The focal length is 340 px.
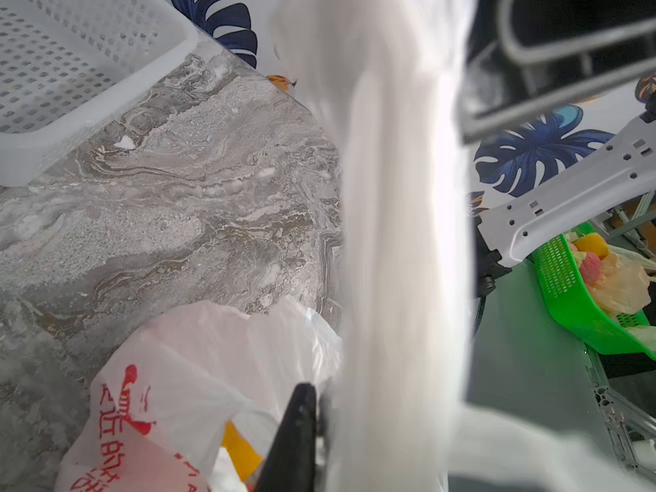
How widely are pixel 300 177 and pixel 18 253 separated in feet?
1.099

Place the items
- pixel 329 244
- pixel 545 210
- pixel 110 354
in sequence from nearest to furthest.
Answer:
1. pixel 110 354
2. pixel 545 210
3. pixel 329 244

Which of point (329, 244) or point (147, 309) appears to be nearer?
point (147, 309)

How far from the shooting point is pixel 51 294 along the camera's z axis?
0.912 feet

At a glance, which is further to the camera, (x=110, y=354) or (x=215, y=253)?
(x=215, y=253)

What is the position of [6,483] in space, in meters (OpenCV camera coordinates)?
(-0.201, 0.138, 0.226)

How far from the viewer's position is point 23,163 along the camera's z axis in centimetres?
25.5

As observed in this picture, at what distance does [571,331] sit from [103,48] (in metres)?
0.953

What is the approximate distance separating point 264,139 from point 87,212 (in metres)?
0.263

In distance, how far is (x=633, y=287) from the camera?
28.64 inches

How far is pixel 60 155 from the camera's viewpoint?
0.306 m

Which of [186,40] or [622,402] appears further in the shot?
[622,402]

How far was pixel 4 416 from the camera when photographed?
23.7 cm

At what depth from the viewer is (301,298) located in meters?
0.415

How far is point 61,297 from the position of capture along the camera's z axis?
28.1 cm

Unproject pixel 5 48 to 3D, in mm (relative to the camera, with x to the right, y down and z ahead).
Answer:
(-345, -197, 341)

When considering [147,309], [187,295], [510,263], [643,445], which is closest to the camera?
[147,309]

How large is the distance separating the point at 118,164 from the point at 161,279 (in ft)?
0.434

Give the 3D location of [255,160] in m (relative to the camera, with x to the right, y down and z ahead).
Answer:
(-0.105, -0.118, 0.477)

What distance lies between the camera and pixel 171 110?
434mm

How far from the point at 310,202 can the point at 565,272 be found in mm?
595

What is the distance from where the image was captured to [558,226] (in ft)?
1.226

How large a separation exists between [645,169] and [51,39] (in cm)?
65.0
